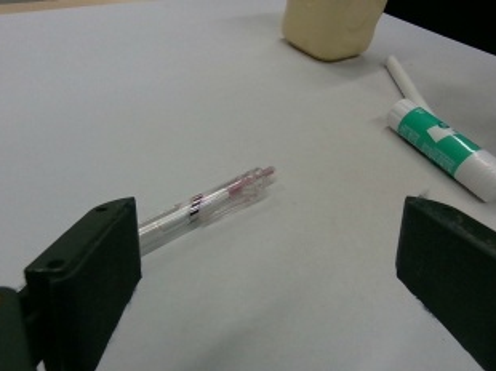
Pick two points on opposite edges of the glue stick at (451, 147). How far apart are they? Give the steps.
Actual size: about 2.6 cm
Edges: (439, 166), (461, 134)
Apparent size = sqrt((461 - 439)^2 + (166 - 134)^2) = 39 px
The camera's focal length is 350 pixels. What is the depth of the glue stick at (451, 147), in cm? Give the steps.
Distance = focal length * actual size / apparent size = 350 * 2.6 / 39 = 23.3 cm
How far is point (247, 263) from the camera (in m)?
0.17
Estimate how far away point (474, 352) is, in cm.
7.3
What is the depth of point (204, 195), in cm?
20.0
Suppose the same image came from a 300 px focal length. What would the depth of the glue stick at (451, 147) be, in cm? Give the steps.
Distance = focal length * actual size / apparent size = 300 * 2.6 / 39 = 20.0 cm
